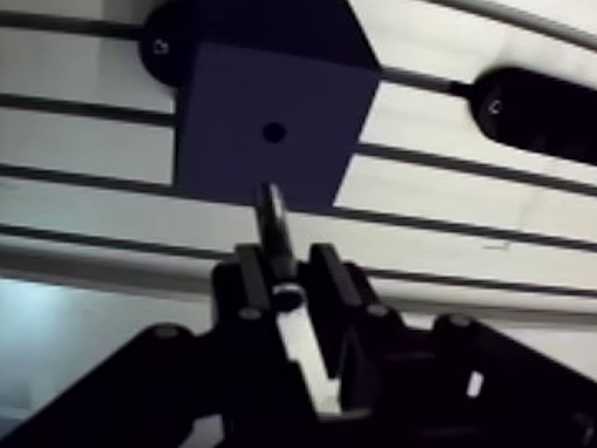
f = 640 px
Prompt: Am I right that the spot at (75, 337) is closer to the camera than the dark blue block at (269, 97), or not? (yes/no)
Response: No

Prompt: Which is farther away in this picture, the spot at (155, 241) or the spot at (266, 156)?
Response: spot at (155, 241)

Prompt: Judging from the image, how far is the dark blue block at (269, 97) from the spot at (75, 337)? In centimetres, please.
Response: 27.7

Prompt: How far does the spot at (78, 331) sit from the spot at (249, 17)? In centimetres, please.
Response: 27.9

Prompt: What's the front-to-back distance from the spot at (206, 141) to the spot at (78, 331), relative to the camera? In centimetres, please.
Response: 17.4

